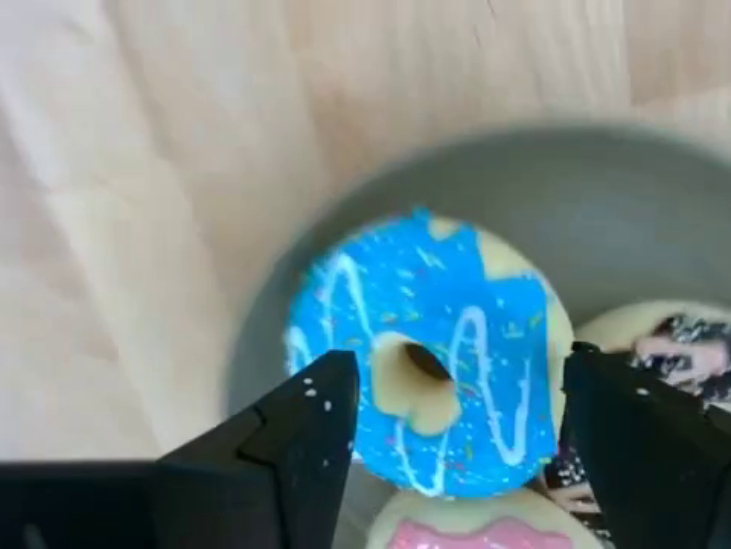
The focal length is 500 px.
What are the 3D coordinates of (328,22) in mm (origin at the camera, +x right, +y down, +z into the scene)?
(-10, -67, 133)

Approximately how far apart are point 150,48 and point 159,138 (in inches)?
0.95

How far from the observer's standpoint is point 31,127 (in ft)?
0.507

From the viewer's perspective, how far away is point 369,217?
0.471 feet

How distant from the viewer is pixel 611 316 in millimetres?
135

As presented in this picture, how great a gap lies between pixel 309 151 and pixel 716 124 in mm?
114

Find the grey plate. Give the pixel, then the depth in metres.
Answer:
[716,199], 0.132 metres

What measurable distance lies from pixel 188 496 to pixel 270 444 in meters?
0.022

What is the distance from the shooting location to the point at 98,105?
5.88 inches

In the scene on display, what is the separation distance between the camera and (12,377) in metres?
0.187

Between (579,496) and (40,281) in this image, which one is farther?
(40,281)

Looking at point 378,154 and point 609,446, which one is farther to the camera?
point 378,154

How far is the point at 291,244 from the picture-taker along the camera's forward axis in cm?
15.3

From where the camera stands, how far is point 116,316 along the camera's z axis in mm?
173

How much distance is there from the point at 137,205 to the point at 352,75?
0.077m

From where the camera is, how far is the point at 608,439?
0.264 ft

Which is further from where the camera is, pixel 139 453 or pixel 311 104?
pixel 139 453

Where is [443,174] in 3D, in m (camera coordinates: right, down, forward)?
(0.022, -0.028, 0.136)
